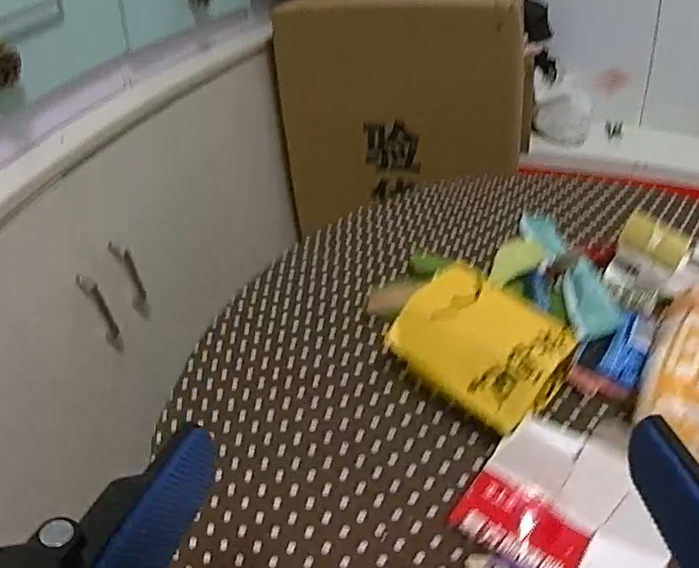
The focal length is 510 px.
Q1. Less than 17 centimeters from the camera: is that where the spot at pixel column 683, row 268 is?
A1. No

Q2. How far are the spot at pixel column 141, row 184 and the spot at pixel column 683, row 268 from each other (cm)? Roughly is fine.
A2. 63

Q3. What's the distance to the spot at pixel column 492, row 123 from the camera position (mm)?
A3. 823

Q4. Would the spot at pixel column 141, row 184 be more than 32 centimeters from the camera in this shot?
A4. Yes

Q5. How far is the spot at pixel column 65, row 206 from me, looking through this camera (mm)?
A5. 518

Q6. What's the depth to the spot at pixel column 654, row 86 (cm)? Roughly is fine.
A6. 125

